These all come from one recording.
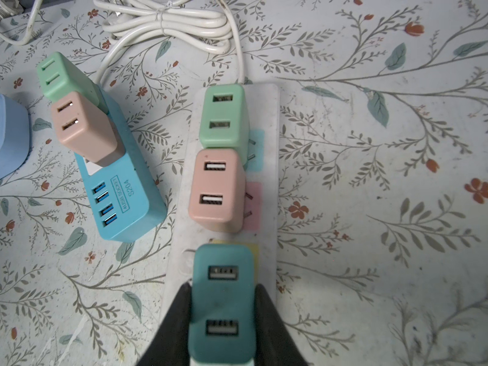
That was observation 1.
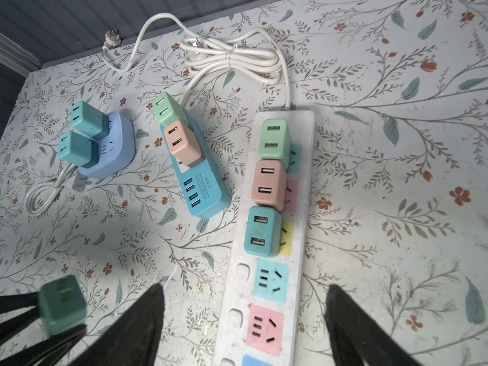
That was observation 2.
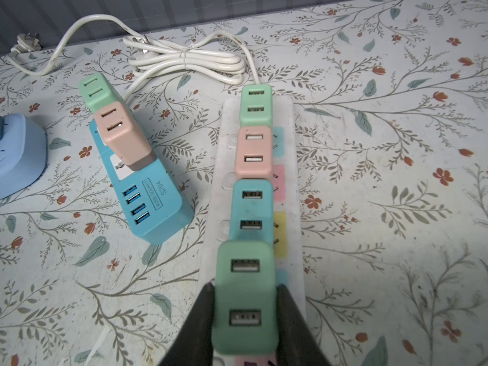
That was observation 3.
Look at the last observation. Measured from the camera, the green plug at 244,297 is 83 mm away.
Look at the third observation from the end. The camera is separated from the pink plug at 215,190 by 111 mm.
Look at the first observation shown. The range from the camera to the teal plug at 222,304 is 81 mm.
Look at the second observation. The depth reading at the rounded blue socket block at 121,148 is 334 mm.
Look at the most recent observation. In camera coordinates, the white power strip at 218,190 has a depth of 184 mm.
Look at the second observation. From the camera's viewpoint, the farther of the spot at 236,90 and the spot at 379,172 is the spot at 236,90.
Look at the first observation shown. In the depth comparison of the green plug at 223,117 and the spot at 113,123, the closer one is the green plug at 223,117.
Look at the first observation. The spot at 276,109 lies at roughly 174 mm from the camera.
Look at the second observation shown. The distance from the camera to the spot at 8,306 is 178 mm.
